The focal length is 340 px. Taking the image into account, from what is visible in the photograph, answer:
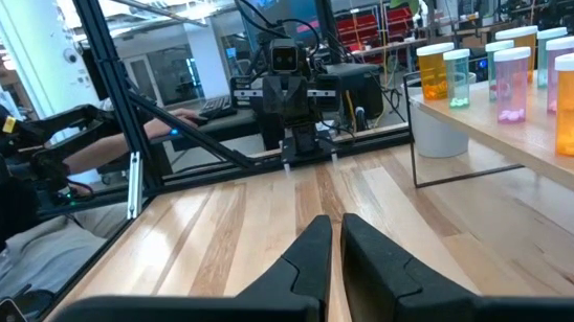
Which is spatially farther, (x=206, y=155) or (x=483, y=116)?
(x=206, y=155)

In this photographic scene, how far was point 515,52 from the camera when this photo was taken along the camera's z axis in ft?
0.907

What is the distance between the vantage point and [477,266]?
32.7cm

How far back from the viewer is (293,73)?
1.854ft

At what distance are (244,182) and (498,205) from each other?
0.451 m

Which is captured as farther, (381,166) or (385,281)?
(381,166)

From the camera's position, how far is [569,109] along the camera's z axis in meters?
0.203

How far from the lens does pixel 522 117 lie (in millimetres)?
281

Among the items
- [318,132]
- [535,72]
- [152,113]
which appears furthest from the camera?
[318,132]

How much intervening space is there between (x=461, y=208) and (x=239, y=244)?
0.989 feet

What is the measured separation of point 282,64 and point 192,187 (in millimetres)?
342

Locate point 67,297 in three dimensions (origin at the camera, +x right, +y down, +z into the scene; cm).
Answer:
(-28.9, 18.1, 45.3)

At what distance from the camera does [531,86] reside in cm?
37.0

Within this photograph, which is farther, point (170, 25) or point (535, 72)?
point (170, 25)

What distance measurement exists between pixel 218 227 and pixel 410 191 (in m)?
0.300

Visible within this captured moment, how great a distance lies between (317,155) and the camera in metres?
0.720

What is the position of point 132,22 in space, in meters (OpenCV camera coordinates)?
(-1.645, -1.480, 3.713)

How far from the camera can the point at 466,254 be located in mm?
347

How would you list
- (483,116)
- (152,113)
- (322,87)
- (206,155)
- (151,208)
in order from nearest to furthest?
(483,116)
(322,87)
(151,208)
(152,113)
(206,155)

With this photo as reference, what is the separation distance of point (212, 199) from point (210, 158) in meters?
0.256

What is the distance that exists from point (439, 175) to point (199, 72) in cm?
361.2

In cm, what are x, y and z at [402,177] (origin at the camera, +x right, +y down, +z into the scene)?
(19.3, 2.7, 55.2)

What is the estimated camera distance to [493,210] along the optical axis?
407mm
